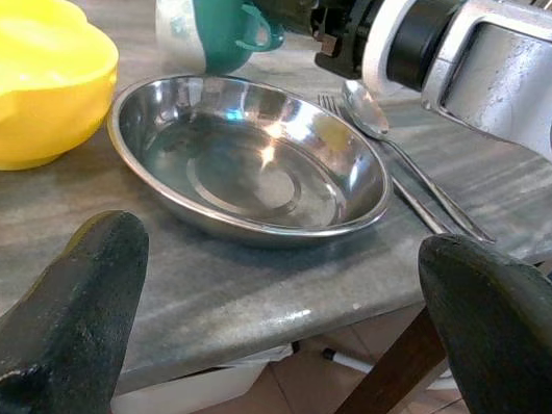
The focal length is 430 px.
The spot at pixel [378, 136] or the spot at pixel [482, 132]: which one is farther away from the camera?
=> The spot at pixel [378, 136].
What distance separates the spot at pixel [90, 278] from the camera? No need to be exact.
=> 3 inches.
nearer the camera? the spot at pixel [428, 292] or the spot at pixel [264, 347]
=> The spot at pixel [428, 292].
